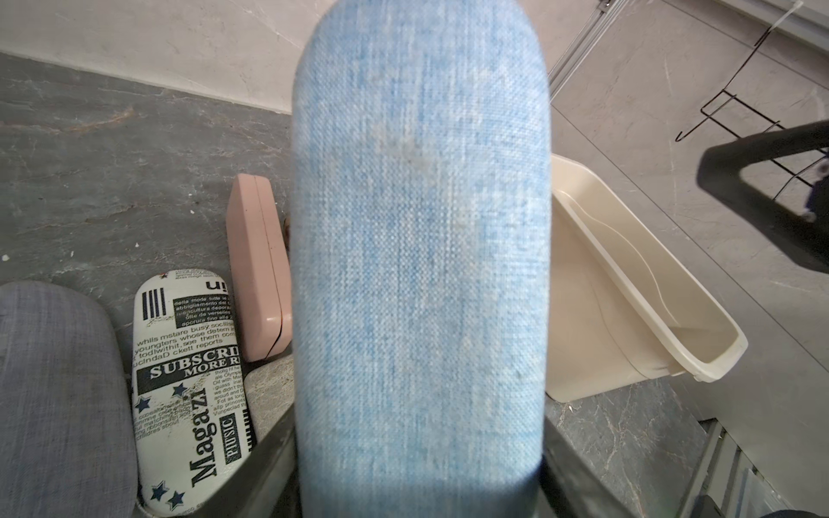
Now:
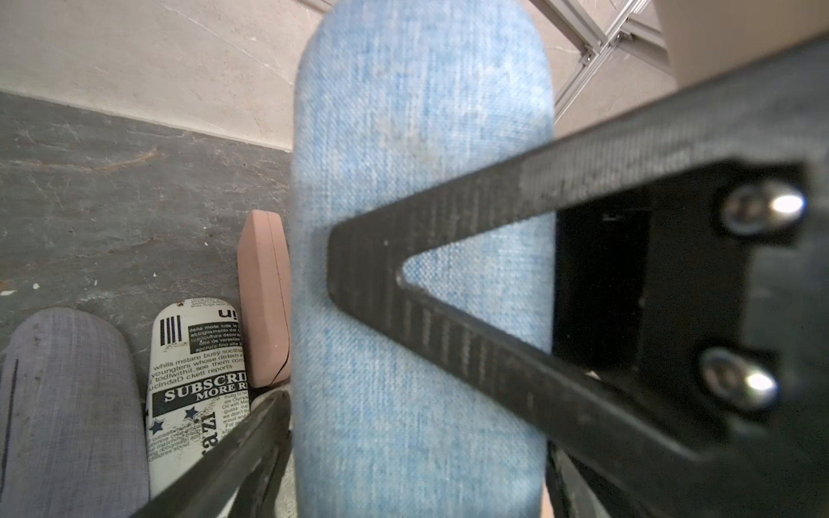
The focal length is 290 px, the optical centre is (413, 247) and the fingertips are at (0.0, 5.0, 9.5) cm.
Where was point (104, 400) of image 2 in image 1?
[81, 379]
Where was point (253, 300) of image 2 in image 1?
[243, 271]
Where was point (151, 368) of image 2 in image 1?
[134, 344]
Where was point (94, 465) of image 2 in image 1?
[72, 448]
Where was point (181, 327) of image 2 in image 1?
[166, 300]
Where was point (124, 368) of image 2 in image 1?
[104, 344]
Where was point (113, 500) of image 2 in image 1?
[95, 483]
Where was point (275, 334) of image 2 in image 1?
[267, 307]
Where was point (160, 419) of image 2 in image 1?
[146, 397]
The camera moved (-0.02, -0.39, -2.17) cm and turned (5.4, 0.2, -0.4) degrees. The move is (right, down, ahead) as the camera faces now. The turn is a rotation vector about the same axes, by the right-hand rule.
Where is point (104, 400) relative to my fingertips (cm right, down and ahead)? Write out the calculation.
Match in image 1: (81, 379)
Lens distortion: small
Without the rotation = (81, 379) rotated by (-5.4, -0.2, 0.4) degrees = (61, 412)
Parallax in x = 61 - 104 = -43 px
Pixels from centre = 61 - 413 = -352 px
Depth = (focal length × move right - pixels from centre × move ahead) / parallax = (290 × (-0.02) - (-352) × (-2.17)) / (-43) = (-5.8 - 763.84) / (-43) = -769.64 / (-43) = 17.9 cm
Right of the camera ≈ -19.1 cm
Down from the camera ≈ 8.9 cm
From the fingertips = (right, down, depth) - fingertips = (-19.1, 8.9, 17.9) - (0.0, 5.0, 9.5) = (-19.1, 3.9, 8.4) cm
Is that point where the fingertips would close? no
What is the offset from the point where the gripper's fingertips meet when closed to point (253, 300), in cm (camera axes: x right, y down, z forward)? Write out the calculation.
Match in image 1: (243, 271)
Lens distortion: small
Without the rotation = (243, 271) rotated by (-5.4, -0.2, 0.4) degrees = (239, 298)
Parallax in x = 239 - 253 = -14 px
Pixels from centre = 239 - 413 = -174 px
Depth = (focal length × move right - pixels from centre × move ahead) / parallax = (290 × (-0.02) - (-174) × (-2.17)) / (-14) = (-5.8 - 377.58) / (-14) = -383.38 / (-14) = 27.4 cm
Right of the camera ≈ -15.1 cm
Down from the camera ≈ 4.7 cm
From the fingertips = (right, down, depth) - fingertips = (-15.1, 4.7, 27.4) - (0.0, 5.0, 9.5) = (-15.1, -0.3, 17.9) cm
Is that point where the fingertips would close? no
